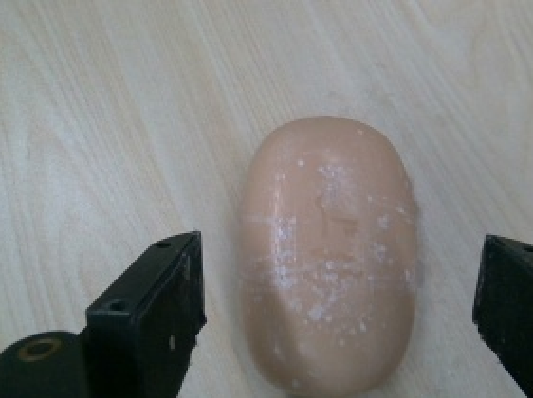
**Question:** What would you say the width of the peach soap bar is, in cm? Digits only.
**Answer:** 6

**Question:** Camera-to-peach soap bar range, in cm? Digits only.
**Answer:** 12

**Question:** Length of the peach soap bar (longest side), in cm? Digits only.
**Answer:** 9

